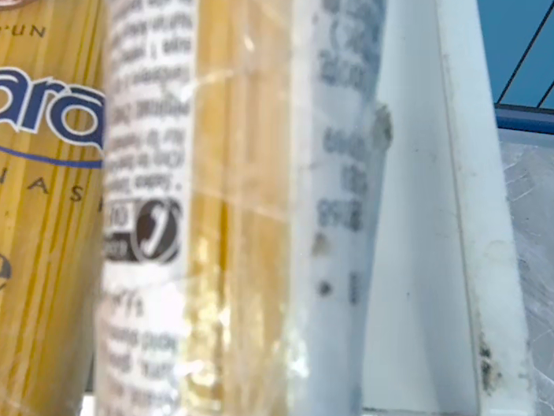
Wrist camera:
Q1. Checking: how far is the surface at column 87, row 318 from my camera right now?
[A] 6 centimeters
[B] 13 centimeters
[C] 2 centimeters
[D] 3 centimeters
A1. B

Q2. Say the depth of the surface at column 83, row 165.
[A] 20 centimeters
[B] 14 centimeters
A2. B

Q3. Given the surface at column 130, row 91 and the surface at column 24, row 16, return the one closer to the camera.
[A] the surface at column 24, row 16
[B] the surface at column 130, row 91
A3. B

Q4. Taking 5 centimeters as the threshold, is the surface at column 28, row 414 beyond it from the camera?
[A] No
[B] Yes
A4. B

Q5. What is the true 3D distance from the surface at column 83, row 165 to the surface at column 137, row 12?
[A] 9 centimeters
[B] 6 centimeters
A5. A

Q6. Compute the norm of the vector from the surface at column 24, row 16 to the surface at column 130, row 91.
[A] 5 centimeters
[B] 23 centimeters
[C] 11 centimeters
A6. C

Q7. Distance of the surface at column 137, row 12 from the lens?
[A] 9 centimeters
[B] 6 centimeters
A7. B

